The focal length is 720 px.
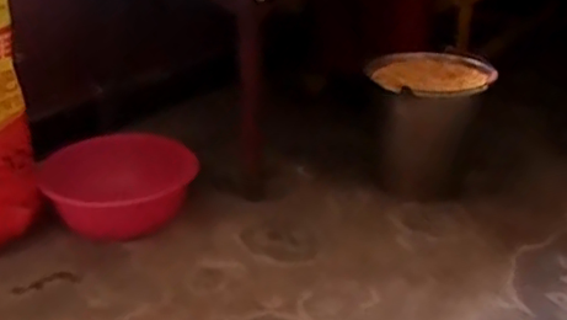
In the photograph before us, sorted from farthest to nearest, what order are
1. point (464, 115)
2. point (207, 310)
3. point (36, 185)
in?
point (464, 115) > point (36, 185) > point (207, 310)

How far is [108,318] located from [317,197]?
574 millimetres

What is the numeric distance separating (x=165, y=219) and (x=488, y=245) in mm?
738

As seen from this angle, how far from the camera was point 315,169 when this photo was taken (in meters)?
1.907

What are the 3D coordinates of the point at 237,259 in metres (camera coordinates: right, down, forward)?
(-0.099, 0.215, 1.563)

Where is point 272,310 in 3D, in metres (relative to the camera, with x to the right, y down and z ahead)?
(-0.021, 0.289, 1.385)

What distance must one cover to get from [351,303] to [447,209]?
441 mm

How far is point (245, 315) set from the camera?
1376 millimetres

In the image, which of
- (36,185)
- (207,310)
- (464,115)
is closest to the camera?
(207,310)

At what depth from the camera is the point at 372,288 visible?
1.553 meters

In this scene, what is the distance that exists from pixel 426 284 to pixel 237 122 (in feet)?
2.076

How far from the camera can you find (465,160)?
190.2 centimetres

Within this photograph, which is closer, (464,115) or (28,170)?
(28,170)

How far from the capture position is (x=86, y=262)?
152.4 centimetres

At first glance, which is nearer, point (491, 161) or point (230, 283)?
point (230, 283)

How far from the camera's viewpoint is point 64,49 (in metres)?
2.068

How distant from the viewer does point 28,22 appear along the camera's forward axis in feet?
6.614

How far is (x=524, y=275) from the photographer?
5.053ft

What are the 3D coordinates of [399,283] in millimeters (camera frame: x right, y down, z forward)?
(255, 272, 1586)

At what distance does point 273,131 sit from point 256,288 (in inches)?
20.93

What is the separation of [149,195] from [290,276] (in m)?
0.378

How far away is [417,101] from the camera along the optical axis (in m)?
1.734

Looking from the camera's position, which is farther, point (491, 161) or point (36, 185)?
point (491, 161)
